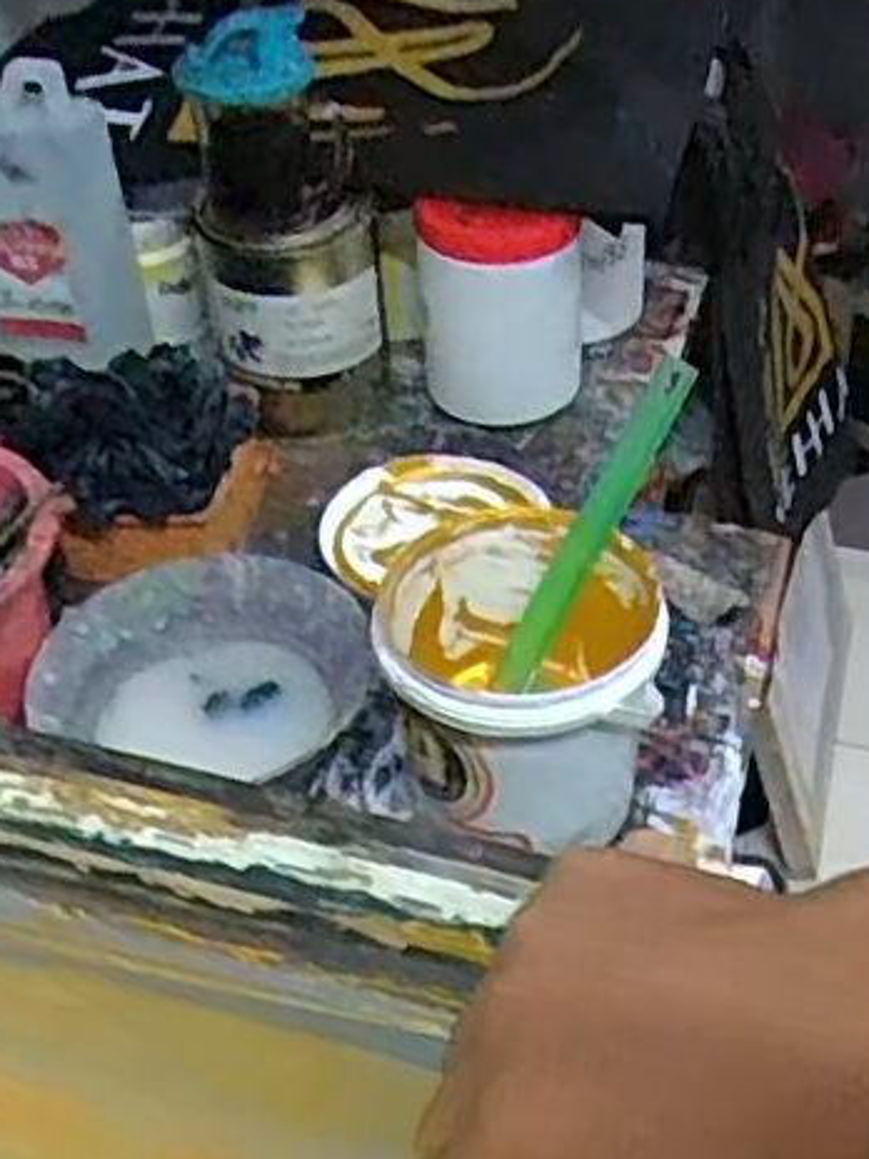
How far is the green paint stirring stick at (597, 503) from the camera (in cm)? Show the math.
Opposite edges: (685, 361), (504, 693)
Actual span ≈ 17.5 cm
Apparent span = √((685 − 504)² + (693 − 361)²) = 378 px
Focal length ≈ 1470 px
Depth = focal length × actual span / apparent span = 1470 × 17.5 / 378 = 68.1 cm
